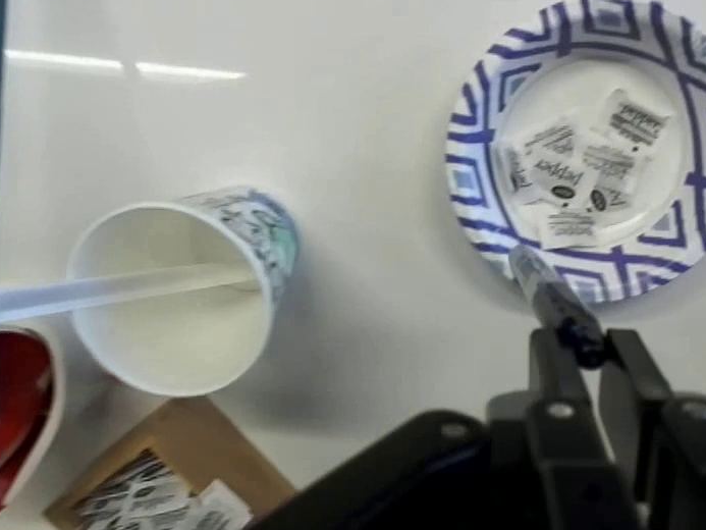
1. distance from the surface at 466,379 to the surface at 553,502 (centimetres)? Return JSON.
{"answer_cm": 35.0}
2. Depth to the surface at 681,34, please. In centimetres, please. Return JSON.
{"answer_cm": 33.6}
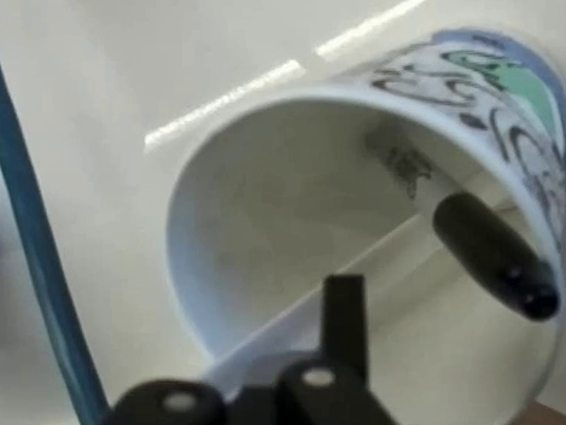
3. distance from the surface at 467,50 to the surface at 531,415 (centimetres)? Return JSON.
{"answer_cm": 14.3}
4. Depth to the surface at 531,415, please. In centimetres, please. Return JSON.
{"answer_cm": 30.1}
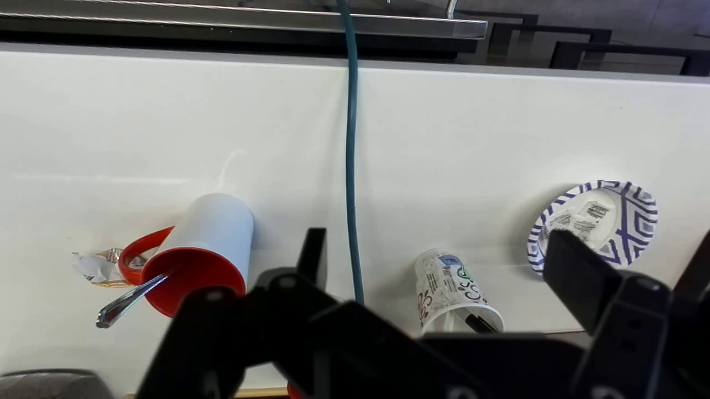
5. distance from the surface at 607,174 to the surface at 82,194 (centimetres)? Return JSON.
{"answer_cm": 58.0}
6. Depth to the surface at 82,194, please. In centimetres, please. Return JSON.
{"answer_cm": 43.2}
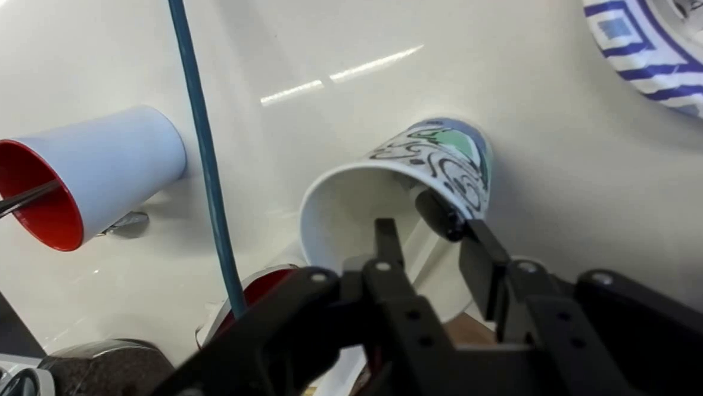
7. distance from the surface at 130,295 to the surface at 457,9 (centimetres)? Return JSON.
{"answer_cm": 51.2}
8. Depth to the surface at 130,295, please. In centimetres, please. Return JSON.
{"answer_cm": 55.1}
